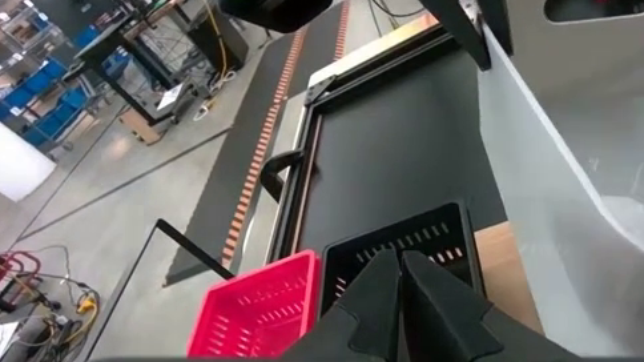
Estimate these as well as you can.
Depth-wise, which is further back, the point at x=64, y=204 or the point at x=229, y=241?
The point at x=64, y=204
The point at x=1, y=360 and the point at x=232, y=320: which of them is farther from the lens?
The point at x=1, y=360
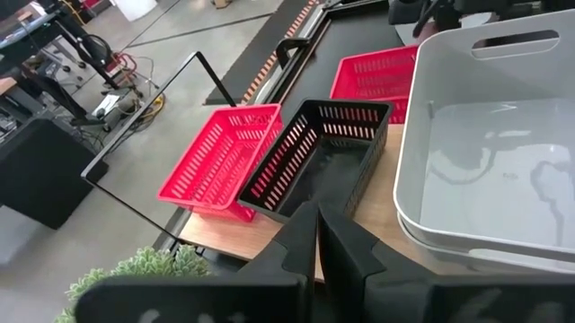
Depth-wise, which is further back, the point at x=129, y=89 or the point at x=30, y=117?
The point at x=129, y=89
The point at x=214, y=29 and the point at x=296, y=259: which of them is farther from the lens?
The point at x=214, y=29
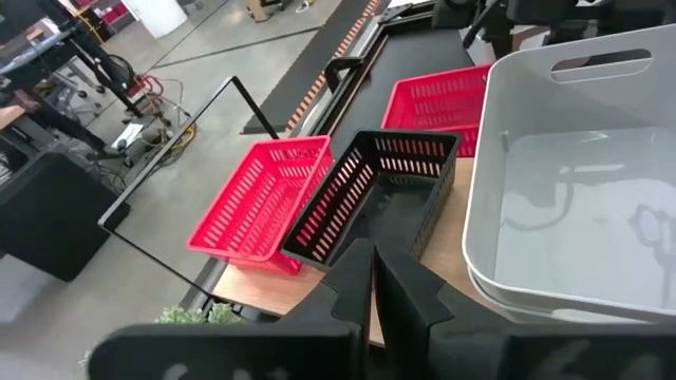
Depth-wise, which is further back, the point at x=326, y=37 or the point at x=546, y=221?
The point at x=326, y=37
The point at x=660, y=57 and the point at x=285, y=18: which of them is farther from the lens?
The point at x=285, y=18
